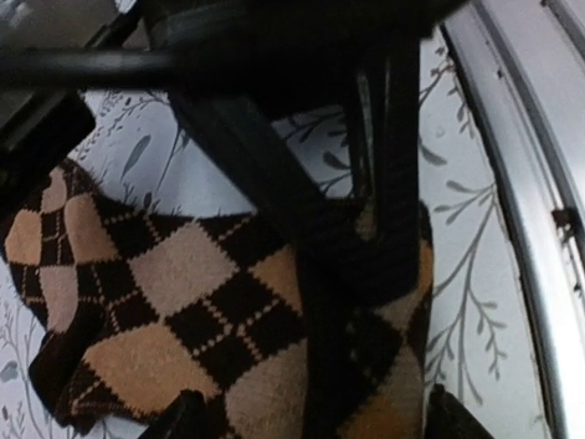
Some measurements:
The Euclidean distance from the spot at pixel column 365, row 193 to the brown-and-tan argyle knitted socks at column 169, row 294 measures 3.2 inches.
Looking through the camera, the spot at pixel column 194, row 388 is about 4.8 inches away.
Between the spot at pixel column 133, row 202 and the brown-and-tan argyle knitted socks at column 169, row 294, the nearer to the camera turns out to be the brown-and-tan argyle knitted socks at column 169, row 294.
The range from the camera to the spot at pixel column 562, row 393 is 3.3 inches.
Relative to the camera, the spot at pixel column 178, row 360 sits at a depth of 5.1 inches.
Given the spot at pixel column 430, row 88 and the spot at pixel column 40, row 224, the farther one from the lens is the spot at pixel column 40, row 224.
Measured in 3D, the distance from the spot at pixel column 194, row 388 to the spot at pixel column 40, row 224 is 5.9 inches.
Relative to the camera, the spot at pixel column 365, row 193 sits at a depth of 4.2 inches.
